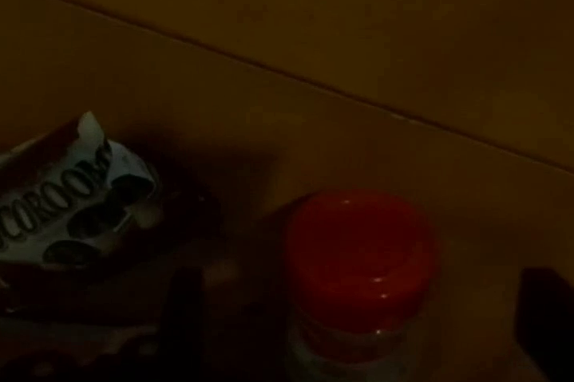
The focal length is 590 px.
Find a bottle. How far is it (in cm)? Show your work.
Position in the image: (362, 250)
Edge pixels: (292, 303), (420, 303)
Span in pixels = 420 - 292 = 128 px
Real span ~ 4.1 cm
Distance = focal length * real span / span in pixels = 590 * 4.1 / 128 = 18.9 cm
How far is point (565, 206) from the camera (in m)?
0.221
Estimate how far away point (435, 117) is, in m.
0.197
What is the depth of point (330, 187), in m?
0.223
